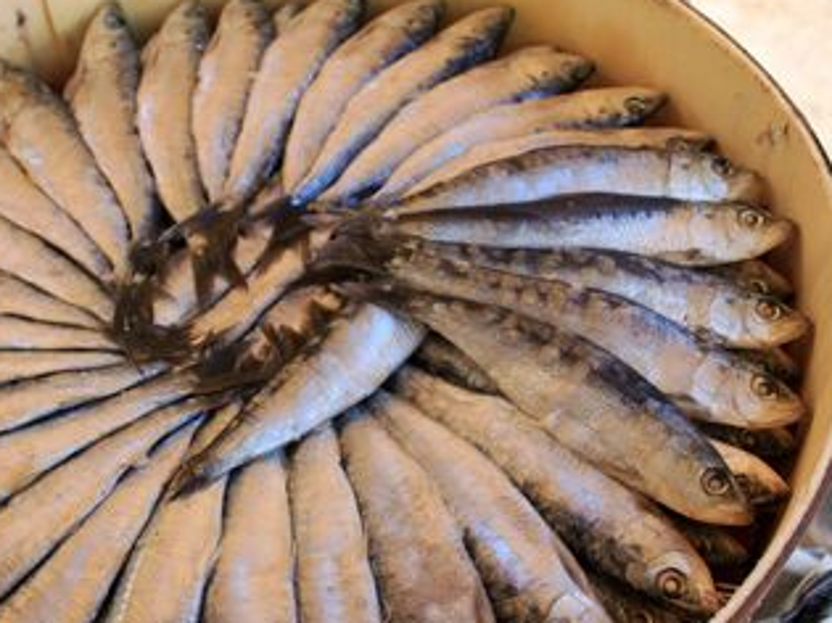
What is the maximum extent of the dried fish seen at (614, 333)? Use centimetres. 18.1 cm.
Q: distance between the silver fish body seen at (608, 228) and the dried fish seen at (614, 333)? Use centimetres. 5.8 cm.
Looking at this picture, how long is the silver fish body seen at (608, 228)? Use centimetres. 17.2 cm.
